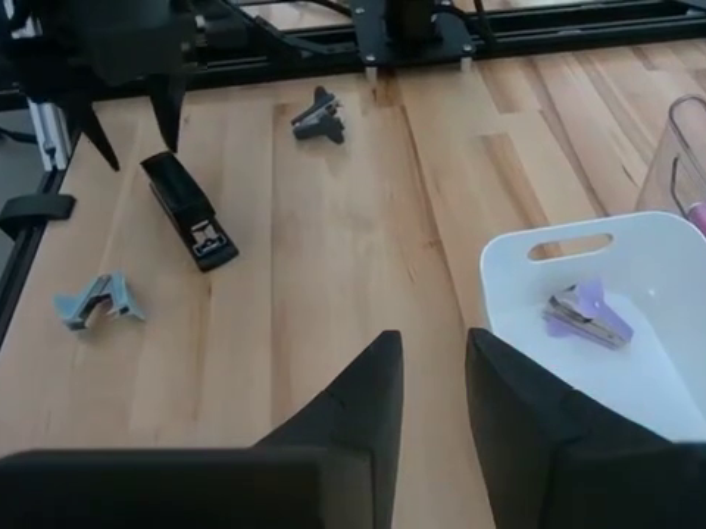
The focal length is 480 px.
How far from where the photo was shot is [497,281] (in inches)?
11.89

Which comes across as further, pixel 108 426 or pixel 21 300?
pixel 21 300

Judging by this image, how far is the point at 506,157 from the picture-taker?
44.0 centimetres

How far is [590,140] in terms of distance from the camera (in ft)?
1.46

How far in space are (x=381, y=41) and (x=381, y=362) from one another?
0.52m

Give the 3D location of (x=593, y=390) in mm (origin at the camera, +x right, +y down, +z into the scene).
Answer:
(157, 82, 298)

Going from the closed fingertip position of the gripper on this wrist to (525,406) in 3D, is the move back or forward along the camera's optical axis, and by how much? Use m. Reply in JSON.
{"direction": "back", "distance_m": 0.039}

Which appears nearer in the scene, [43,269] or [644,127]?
[43,269]

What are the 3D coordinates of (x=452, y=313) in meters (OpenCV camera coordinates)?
(0.073, 0.036, 0.345)

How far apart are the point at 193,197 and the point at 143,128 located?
0.20 m

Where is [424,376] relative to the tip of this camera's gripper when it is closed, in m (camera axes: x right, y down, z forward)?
(0.029, 0.057, 0.211)

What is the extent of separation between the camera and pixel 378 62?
510 mm

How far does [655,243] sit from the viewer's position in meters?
0.29

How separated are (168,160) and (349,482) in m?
0.41

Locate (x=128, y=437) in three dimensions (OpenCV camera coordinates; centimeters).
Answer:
(-14.2, 11.0, 31.5)

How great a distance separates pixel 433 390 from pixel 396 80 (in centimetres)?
35.9

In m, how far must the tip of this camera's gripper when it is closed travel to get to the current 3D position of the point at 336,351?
0.23

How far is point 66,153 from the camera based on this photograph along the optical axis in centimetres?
49.0

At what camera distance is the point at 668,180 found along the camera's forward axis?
0.31 meters

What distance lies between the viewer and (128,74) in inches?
10.90

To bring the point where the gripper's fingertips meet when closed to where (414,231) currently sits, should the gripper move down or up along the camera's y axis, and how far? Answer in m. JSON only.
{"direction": "up", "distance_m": 0.047}

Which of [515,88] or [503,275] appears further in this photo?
[515,88]

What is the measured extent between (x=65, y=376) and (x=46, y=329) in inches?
1.88

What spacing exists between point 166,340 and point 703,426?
14.24 inches

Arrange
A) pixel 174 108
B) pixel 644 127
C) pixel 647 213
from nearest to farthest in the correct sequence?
pixel 647 213 → pixel 174 108 → pixel 644 127

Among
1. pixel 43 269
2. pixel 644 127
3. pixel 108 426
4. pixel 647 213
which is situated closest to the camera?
pixel 647 213

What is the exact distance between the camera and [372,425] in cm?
6.3
